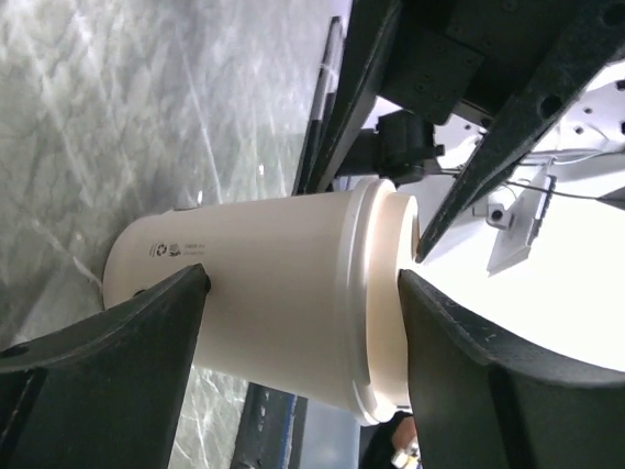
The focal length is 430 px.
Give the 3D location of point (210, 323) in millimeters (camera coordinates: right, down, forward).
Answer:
(-37, 32, 155)

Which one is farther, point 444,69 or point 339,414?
point 339,414

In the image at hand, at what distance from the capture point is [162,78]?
21.8 cm

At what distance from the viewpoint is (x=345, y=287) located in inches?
5.19

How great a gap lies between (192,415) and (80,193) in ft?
0.465

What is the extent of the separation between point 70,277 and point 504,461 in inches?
6.02

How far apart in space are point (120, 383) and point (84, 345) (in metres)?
0.012

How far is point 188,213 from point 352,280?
8.6 cm

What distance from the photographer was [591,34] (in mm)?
138

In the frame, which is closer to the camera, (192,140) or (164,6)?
(164,6)

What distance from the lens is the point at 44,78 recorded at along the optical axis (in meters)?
0.149

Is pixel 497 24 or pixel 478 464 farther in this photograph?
pixel 497 24

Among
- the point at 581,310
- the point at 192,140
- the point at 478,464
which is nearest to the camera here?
the point at 478,464

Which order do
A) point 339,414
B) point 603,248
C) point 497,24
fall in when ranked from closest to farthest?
point 497,24 → point 339,414 → point 603,248

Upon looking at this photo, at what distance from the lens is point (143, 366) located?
0.098 meters

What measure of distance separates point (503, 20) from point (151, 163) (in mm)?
167

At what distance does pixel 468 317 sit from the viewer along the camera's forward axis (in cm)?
9.9

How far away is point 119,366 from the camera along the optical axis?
0.086 m

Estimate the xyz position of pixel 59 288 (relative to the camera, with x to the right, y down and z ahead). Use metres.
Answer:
(-0.091, 0.019, 0.155)

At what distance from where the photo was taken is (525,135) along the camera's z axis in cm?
15.9

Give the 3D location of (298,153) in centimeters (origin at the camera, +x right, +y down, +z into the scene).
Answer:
(-1.6, -8.8, 46.5)

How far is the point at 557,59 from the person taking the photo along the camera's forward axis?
14.6 centimetres

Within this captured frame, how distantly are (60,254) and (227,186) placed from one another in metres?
0.146
